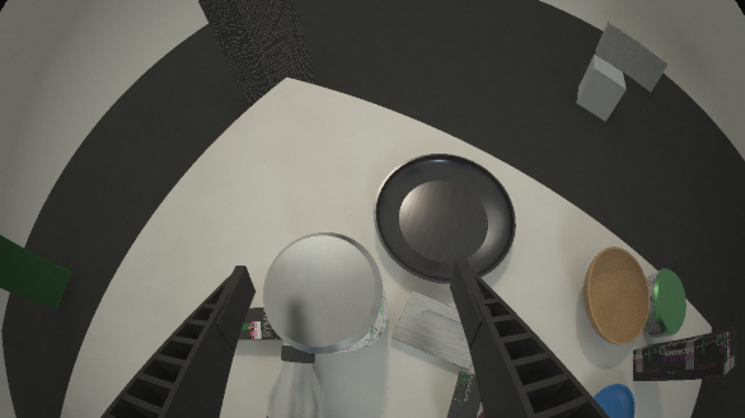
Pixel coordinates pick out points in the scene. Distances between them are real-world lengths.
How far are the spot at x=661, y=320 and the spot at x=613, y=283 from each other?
about 8.5 cm
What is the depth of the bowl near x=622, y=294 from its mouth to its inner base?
about 3.1 cm
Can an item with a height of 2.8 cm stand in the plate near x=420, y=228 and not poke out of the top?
no
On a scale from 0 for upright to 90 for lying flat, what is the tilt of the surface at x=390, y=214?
about 68°
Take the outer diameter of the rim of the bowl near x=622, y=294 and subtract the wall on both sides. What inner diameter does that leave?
about 10.1 cm
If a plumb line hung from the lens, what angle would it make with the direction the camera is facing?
about 29°
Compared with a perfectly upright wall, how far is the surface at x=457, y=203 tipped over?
about 90°
